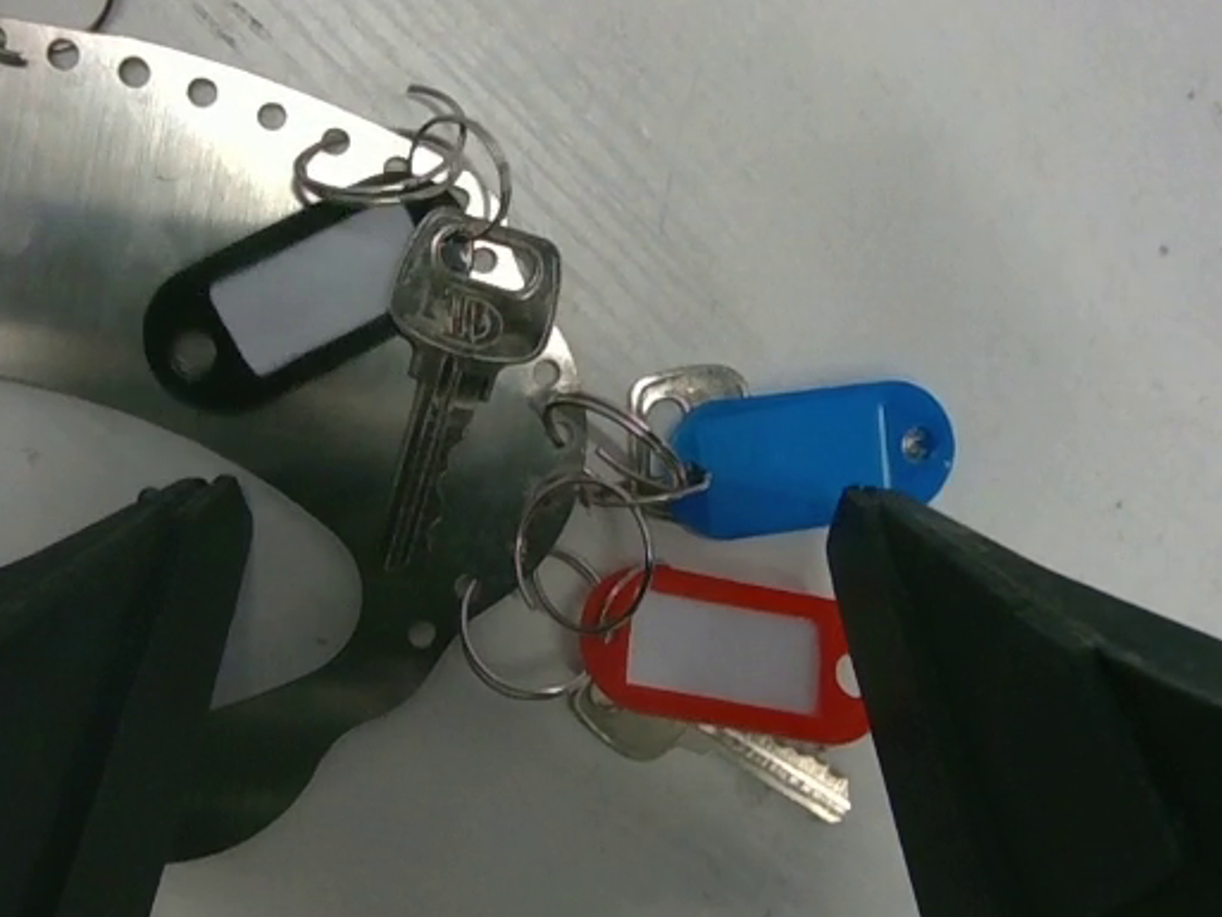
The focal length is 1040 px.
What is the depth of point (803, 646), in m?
0.158
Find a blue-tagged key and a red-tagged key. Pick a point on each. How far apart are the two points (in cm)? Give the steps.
Blue-tagged key: at (803, 444), depth ≈ 16.2 cm
Red-tagged key: at (727, 656), depth ≈ 15.6 cm
Difference across the image ≈ 3.4 cm
Depth difference = 16.2 − 15.6 = 0.6 cm
Total distance = √(difference across the image² + depth difference²) = √(3.4² + 0.6²) = 3.5 cm
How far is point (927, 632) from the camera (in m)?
0.114
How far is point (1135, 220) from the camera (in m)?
0.174
